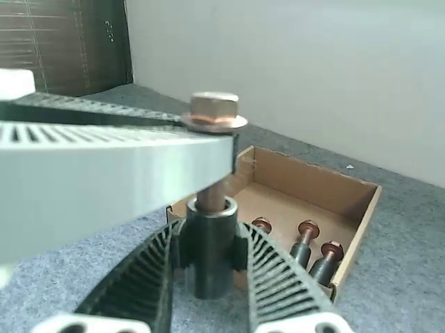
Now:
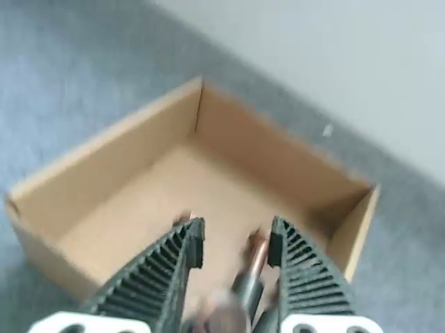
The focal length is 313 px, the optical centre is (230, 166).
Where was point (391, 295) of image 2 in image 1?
[411, 262]
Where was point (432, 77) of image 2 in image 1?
[412, 114]
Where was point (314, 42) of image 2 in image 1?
[325, 108]
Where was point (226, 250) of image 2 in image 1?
[286, 240]
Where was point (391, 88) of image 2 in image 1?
[387, 127]
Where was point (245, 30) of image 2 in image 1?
[275, 109]
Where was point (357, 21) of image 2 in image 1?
[351, 89]
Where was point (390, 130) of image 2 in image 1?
[397, 158]
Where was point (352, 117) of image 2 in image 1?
[367, 154]
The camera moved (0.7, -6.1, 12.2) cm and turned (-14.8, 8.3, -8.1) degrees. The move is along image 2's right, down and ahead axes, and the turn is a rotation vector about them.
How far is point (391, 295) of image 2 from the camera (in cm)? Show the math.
In image 1: (411, 262)
Lens distortion: small
Corrected for the turn = (411, 262) rotated by (14.8, -8.3, 8.1) degrees = (340, 194)
Parallax in y = 194 - 295 = -101 px
Pixels from centre = 194 - 166 = 28 px
Depth = (focal length * move down - pixels from centre * move ahead) / parallax = (313 * (-6.1) - 28 * 12.2) / (-101) = (-1909.3 - 341.6) / (-101) = -2250.9 / (-101) = 22.3 cm
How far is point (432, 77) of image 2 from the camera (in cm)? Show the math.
In image 1: (412, 114)
Lens distortion: small
Corrected for the turn = (412, 114) rotated by (14.8, -8.3, 8.1) degrees = (376, 57)
Parallax in x = 376 - 432 = -56 px
Pixels from centre = 376 - 230 = 146 px
Depth = (focal length * move right - pixels from centre * move ahead) / parallax = (313 * 0.7 - 146 * 12.2) / (-56) = (219.1 - 1781.2) / (-56) = -1562.1 / (-56) = 27.9 cm
